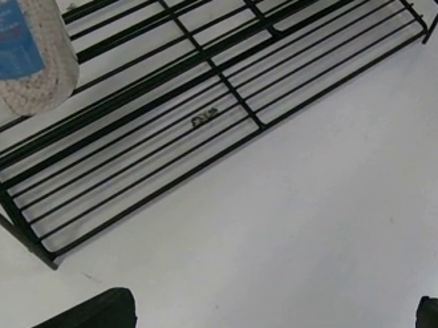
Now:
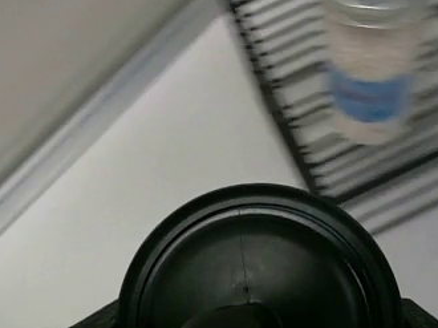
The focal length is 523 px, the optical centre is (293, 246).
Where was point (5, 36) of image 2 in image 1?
out of view
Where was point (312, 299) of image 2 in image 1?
moved
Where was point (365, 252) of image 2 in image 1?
moved
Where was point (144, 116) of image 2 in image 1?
out of view
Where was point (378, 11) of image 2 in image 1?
out of view
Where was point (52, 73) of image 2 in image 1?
out of view
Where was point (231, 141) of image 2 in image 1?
out of view
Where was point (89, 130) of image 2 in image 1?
out of view
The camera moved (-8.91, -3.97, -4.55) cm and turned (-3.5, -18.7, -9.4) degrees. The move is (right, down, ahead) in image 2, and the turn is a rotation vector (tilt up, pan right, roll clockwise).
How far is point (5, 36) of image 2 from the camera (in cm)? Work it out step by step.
Match in image 1: out of view, so can't triangulate
Depth ≈ 46.4 cm
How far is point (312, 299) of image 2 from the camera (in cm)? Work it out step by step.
Match in image 1: it moved, so can't triangulate
Depth ≈ 11.3 cm
